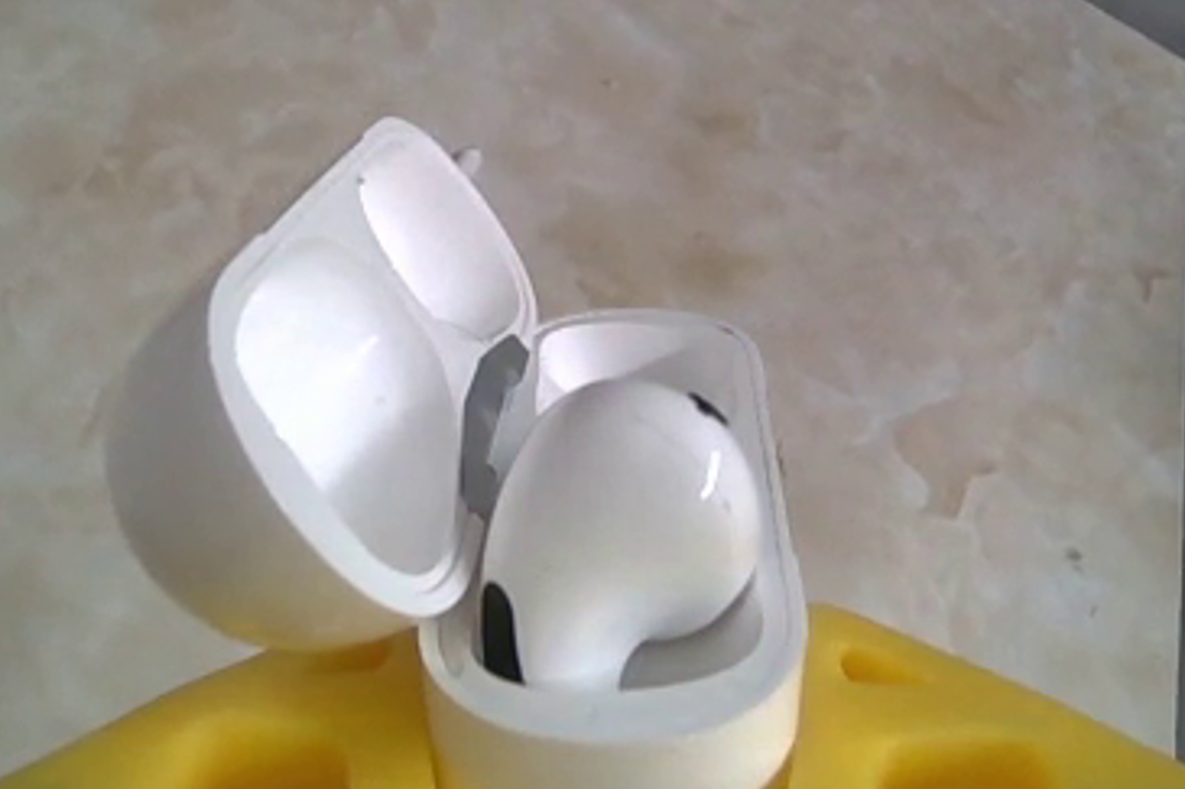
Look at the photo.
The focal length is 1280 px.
Is more or less of the charging case at [319, 420] found on the photo's right half than on its left half?
A. more
B. less
B. less
Would a gripper nudging the charging case at [319, 420] straight to the image's closest side edge push it right or left?
A. left
B. right
A. left
